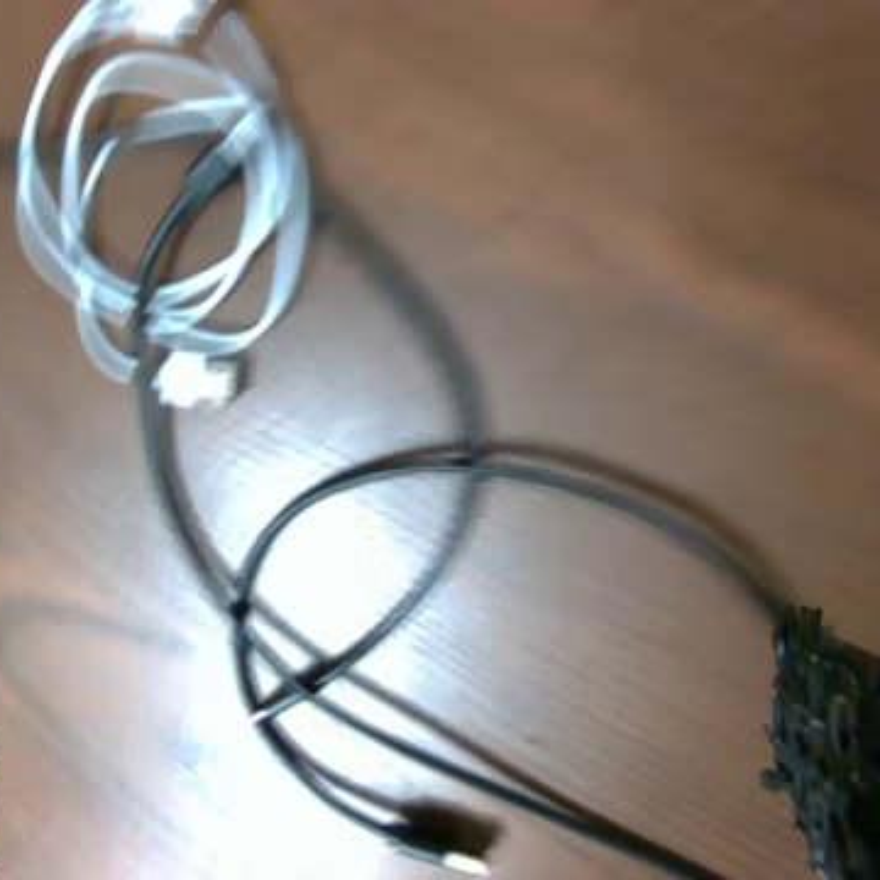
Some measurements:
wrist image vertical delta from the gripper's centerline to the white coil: 6.7 centimetres up.
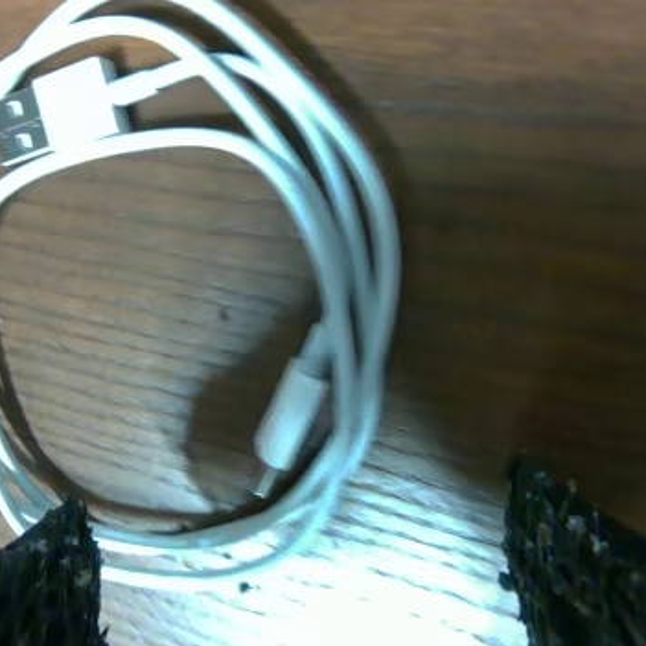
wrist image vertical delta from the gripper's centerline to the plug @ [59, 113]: 6.2 centimetres up.
